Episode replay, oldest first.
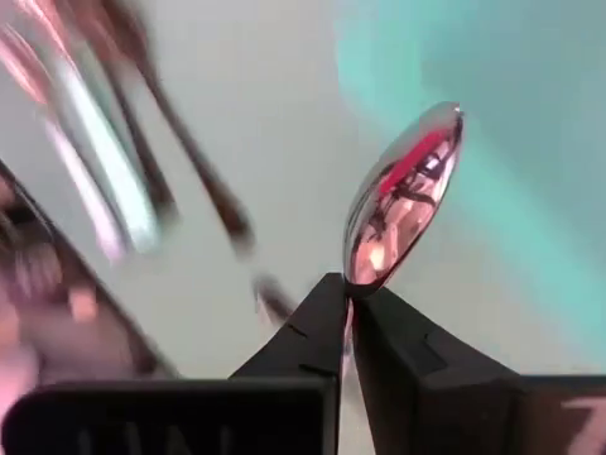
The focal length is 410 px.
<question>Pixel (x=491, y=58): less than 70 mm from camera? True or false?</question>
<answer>false</answer>
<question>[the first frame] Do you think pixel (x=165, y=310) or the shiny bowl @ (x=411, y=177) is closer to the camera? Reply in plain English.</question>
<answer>The shiny bowl @ (x=411, y=177) is closest.</answer>
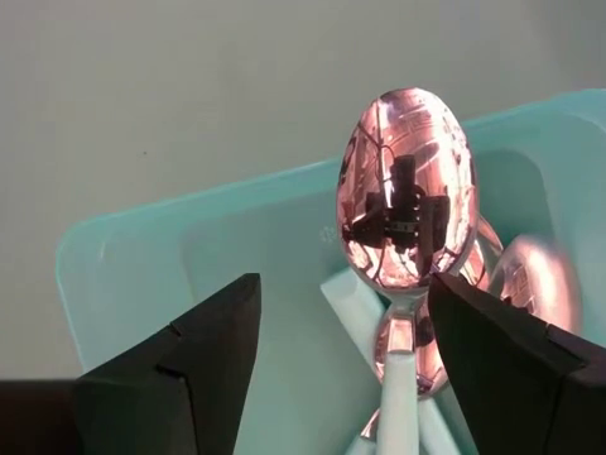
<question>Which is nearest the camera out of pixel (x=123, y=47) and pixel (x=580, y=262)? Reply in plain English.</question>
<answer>pixel (x=580, y=262)</answer>
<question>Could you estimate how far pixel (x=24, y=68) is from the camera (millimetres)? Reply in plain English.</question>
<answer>Maybe 214 mm.</answer>
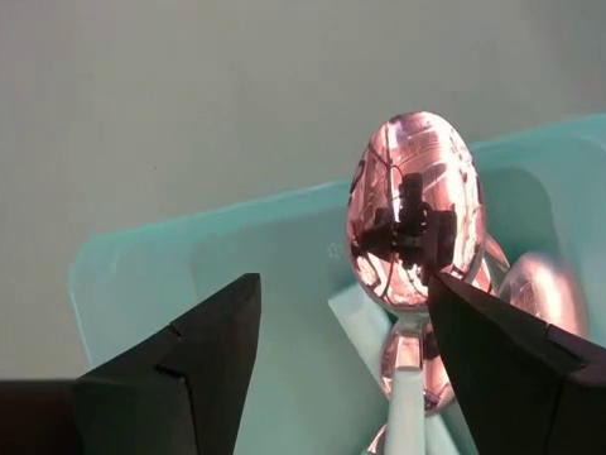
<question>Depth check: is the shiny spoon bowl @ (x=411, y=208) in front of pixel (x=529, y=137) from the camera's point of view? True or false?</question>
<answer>true</answer>
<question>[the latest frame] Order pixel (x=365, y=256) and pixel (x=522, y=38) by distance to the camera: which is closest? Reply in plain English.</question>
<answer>Pixel (x=365, y=256), I think.</answer>
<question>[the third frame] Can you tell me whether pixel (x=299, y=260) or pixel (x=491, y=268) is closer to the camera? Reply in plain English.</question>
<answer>Pixel (x=491, y=268) is in front.</answer>
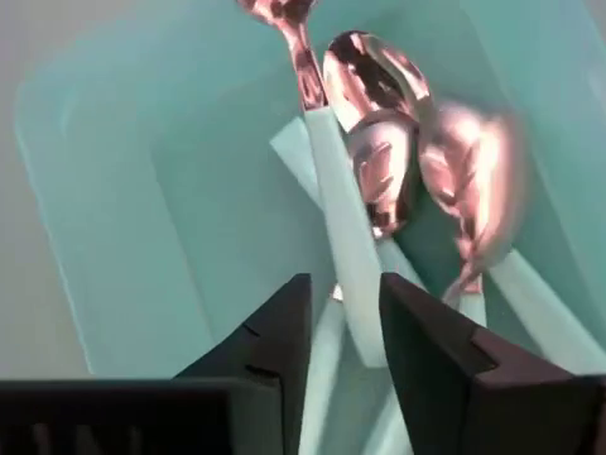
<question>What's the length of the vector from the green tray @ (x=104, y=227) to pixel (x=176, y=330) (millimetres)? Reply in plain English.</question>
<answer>Around 70 mm, point to point.</answer>
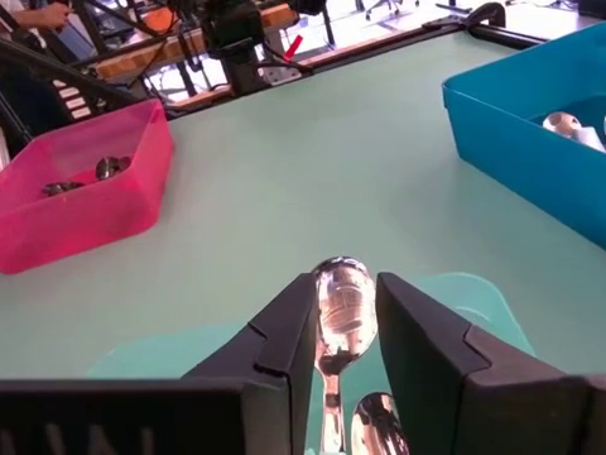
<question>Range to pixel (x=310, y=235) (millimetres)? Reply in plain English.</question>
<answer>Roughly 339 mm from the viewpoint.</answer>
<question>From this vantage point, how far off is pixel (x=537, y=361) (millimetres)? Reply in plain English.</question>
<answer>Roughly 62 mm.</answer>
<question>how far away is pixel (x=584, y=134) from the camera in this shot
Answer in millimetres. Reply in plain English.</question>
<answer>Close to 320 mm.</answer>
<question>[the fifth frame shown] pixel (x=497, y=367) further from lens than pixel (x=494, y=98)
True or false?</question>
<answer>false</answer>
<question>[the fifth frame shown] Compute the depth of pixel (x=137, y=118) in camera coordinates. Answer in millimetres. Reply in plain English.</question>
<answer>Close to 589 mm.</answer>
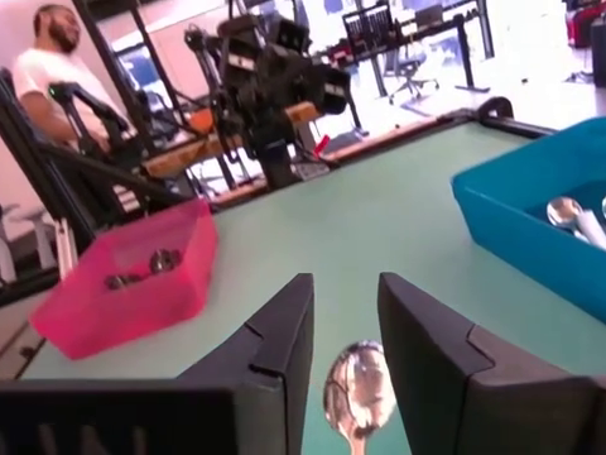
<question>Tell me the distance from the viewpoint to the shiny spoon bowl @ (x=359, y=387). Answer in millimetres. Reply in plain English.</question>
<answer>Around 208 mm.</answer>
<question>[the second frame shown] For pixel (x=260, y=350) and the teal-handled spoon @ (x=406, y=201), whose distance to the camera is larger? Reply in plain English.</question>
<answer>Farther: pixel (x=260, y=350)</answer>
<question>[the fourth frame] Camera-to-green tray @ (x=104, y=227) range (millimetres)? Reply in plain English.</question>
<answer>It's 229 mm away.</answer>
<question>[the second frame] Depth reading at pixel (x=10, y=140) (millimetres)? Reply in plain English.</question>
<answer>Close to 221 mm.</answer>
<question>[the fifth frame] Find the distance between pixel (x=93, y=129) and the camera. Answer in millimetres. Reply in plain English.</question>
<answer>Its depth is about 587 mm.</answer>
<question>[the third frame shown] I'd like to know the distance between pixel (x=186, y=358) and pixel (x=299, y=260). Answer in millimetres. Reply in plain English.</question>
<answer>The distance is about 130 mm.</answer>
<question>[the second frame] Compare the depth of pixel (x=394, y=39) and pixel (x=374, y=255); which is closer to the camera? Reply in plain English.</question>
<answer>Pixel (x=374, y=255) is closest.</answer>
